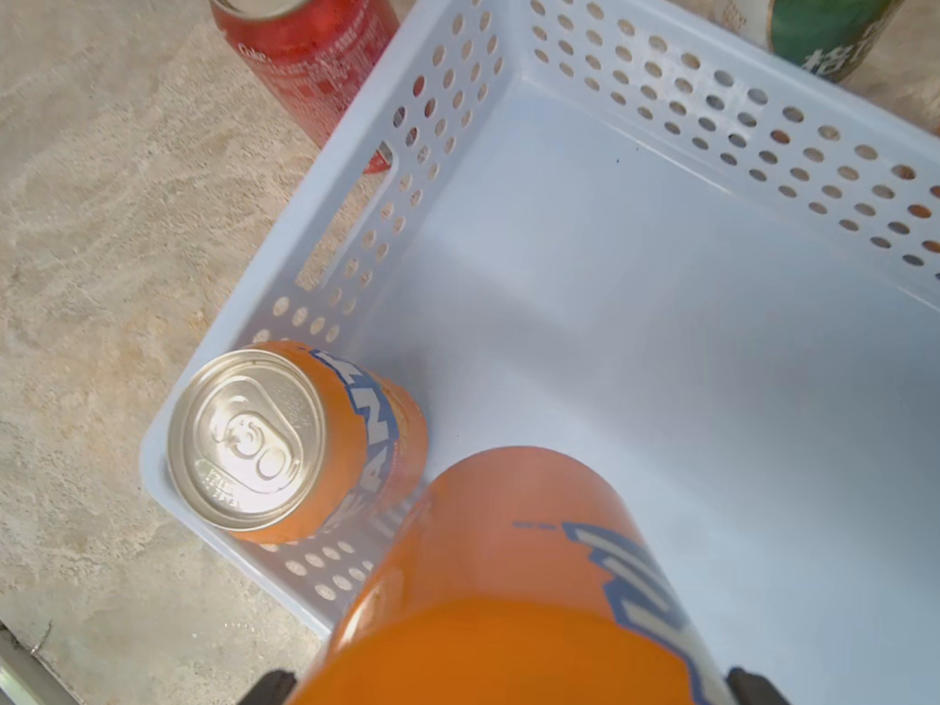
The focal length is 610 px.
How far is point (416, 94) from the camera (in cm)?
26.1
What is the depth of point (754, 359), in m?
0.29
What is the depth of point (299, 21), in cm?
22.3
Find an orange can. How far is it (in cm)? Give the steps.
Location: (297, 439)
Edge pixels: (262, 343), (326, 529)
Size in the image = sqrt((326 - 262)**2 + (529 - 343)**2) = 197 px
True size ~ 6.1 cm
Distance from the camera = focal length * true size / size in the image = 610 * 6.1 / 197 = 18.9 cm
